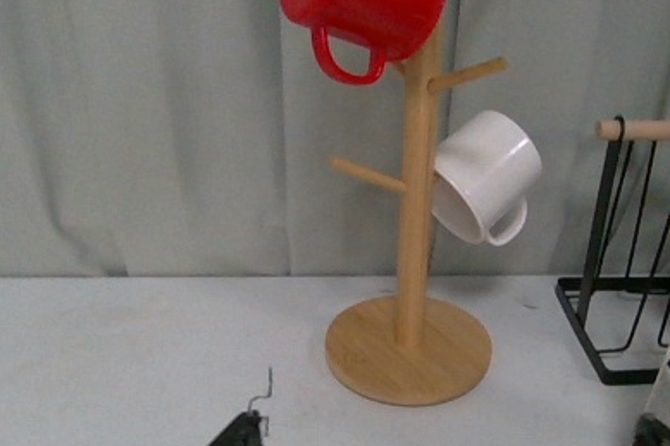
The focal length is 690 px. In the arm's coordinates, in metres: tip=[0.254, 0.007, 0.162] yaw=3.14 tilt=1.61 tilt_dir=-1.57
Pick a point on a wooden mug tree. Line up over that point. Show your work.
Wooden mug tree: pixel (407, 348)
Where the gripper would land: below the picture
Error right in the picture ≈ 0.028 m
Error up in the picture ≈ 0.347 m
Picture right, in the arm's axes = (cos(yaw), sin(yaw)) = (cos(3.14), sin(3.14)) = (-1.000, 0.002)
Picture up, in the arm's axes = (-sin(yaw), cos(yaw)) = (-0.002, -1.000)
Move = error right × picture right + error up × picture up = 0.028 × (-1.000, 0.002) + 0.347 × (-0.002, -1.000) = (-0.029, -0.347) m
Goal = tip + move = (0.254, 0.007) + (-0.029, -0.347) = (0.225, -0.340) m
Length of the move = √((-0.029)² + (-0.347)²) = 0.348 m
Lined up to begin with (within 0.02 m)? 0.348 ≥ 0.02, so no
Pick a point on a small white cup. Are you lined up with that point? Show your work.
Small white cup: pixel (486, 164)
Where the gripper would land: below the picture
Error right in the picture ≈ 0.071 m
Error up in the picture ≈ 0.351 m
Picture right, in the arm's axes = (cos(yaw), sin(yaw)) = (cos(3.14), sin(3.14)) = (-1.000, 0.002)
Picture up, in the arm's axes = (-sin(yaw), cos(yaw)) = (-0.002, -1.000)
Move = error right × picture right + error up × picture up = 0.071 × (-1.000, 0.002) + 0.351 × (-0.002, -1.000) = (-0.072, -0.351) m
Goal = tip + move = (0.254, 0.007) + (-0.072, -0.351) = (0.182, -0.344) m
Length of the move = √((-0.072)² + (-0.351)²) = 0.358 m
Lined up (within 0.02 m)? 0.358 ≥ 0.02, so no
